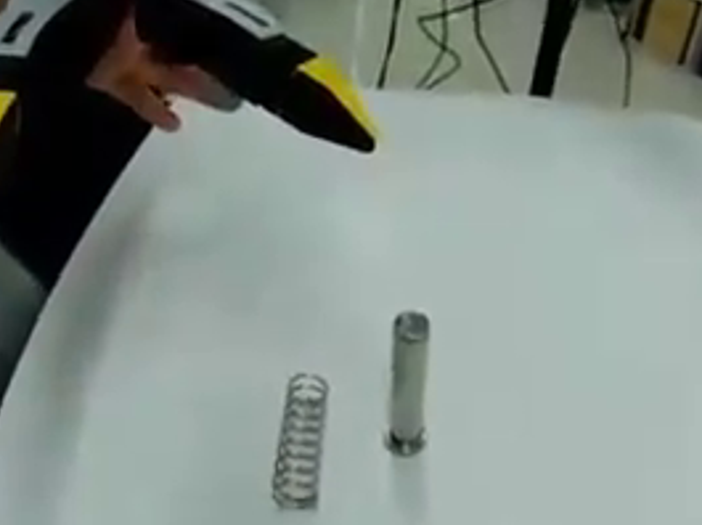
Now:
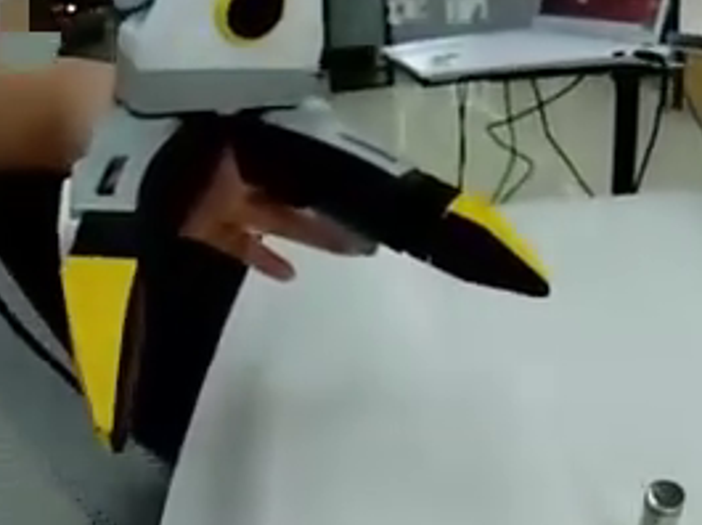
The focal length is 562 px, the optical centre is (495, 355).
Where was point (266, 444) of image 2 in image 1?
[128, 274]
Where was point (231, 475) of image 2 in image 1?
[94, 300]
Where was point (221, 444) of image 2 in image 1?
[91, 273]
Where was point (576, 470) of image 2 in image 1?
[387, 318]
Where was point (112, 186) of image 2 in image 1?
[14, 36]
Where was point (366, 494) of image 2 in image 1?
[200, 320]
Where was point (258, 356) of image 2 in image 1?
[141, 201]
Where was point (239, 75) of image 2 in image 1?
out of view
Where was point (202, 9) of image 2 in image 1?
out of view
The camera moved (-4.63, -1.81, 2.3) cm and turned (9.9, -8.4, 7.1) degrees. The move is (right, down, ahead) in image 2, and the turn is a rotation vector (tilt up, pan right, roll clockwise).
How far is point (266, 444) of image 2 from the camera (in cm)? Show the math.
Same point in image 1: (128, 274)
Lens distortion: too large to triangulate
Depth ≈ 25.8 cm
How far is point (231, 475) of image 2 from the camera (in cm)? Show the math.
Same point in image 1: (94, 300)
Lens distortion: too large to triangulate
Depth ≈ 23.9 cm
